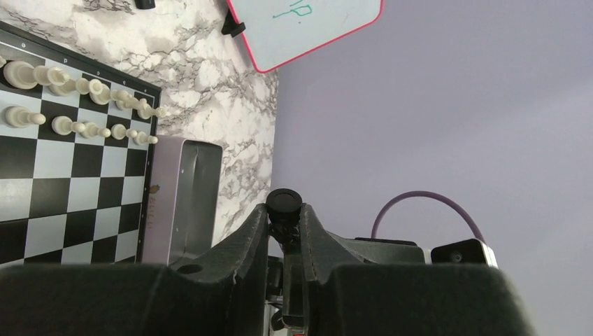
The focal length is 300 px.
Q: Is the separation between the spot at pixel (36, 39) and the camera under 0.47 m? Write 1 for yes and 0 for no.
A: 1
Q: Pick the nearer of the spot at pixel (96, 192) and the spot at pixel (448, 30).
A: The spot at pixel (96, 192) is closest.
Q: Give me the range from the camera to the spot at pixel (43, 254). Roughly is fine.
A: 0.25 m.
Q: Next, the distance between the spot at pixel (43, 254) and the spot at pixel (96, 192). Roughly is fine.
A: It's about 0.07 m.
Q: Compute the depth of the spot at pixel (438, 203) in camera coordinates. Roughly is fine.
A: Looks like 0.83 m.
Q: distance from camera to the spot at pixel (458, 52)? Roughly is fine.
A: Somewhere near 0.78 m.
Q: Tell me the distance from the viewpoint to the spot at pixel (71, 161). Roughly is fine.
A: I'd say 0.27 m.
